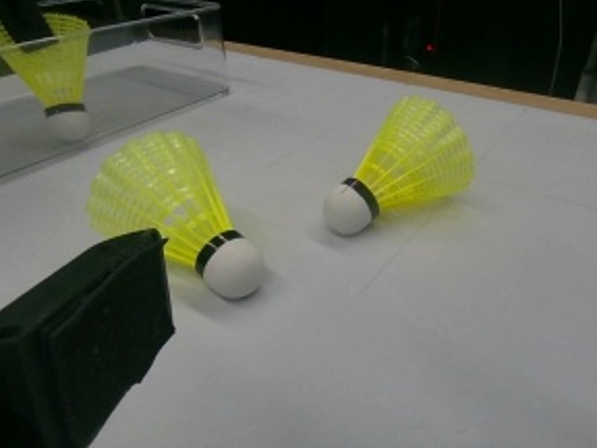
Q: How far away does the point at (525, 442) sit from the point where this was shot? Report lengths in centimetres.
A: 14.1 centimetres
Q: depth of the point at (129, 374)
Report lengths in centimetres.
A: 7.5 centimetres
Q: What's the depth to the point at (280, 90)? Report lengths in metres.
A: 0.436 metres
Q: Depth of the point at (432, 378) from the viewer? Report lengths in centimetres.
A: 16.6 centimetres
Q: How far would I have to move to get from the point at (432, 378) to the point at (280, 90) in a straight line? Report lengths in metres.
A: 0.335 metres
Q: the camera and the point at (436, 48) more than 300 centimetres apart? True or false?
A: false
